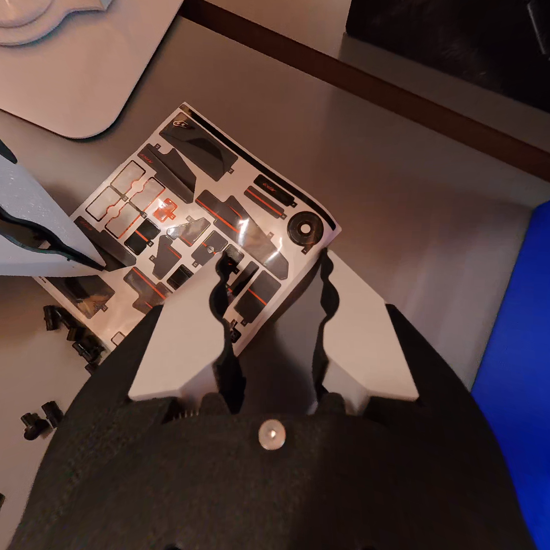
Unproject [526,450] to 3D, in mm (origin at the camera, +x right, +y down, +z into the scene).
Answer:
(107, 74, 98)

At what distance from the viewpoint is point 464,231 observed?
0.15 meters

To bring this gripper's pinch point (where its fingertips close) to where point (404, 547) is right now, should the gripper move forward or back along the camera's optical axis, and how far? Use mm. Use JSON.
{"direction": "back", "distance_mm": 116}

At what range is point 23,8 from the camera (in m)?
0.17

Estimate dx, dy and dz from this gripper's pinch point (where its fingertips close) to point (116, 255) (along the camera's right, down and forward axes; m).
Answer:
(-0.109, 0.002, 0.004)

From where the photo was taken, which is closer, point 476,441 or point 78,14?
point 476,441

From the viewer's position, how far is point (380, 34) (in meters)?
0.16

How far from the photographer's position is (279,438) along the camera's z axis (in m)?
0.05

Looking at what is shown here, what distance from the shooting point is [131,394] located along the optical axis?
0.06 m

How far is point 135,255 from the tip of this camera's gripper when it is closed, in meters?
0.10

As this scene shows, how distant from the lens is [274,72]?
0.17 metres

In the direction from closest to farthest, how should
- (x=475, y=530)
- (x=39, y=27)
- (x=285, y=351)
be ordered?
(x=475, y=530) < (x=285, y=351) < (x=39, y=27)

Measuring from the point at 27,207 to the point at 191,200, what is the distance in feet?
0.27

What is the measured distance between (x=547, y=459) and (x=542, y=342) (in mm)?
50

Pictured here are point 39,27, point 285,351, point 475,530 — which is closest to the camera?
point 475,530

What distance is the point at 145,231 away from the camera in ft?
0.52

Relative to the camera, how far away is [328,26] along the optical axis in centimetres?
17.4

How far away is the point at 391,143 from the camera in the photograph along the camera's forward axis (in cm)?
16.2

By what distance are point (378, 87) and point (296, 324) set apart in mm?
180

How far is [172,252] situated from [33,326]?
0.334 ft

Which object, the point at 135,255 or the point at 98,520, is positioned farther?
the point at 135,255

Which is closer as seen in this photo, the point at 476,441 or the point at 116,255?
the point at 476,441

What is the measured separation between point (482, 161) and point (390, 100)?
0.251ft

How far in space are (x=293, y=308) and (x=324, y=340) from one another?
7.5 cm

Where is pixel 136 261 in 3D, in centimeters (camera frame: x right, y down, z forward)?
(-9.4, -0.9, 15.6)

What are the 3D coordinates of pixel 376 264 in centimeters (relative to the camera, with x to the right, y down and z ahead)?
(6.7, -0.7, 15.2)

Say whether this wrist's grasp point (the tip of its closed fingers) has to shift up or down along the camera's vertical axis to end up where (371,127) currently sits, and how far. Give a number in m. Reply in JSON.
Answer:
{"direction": "up", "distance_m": 0.090}
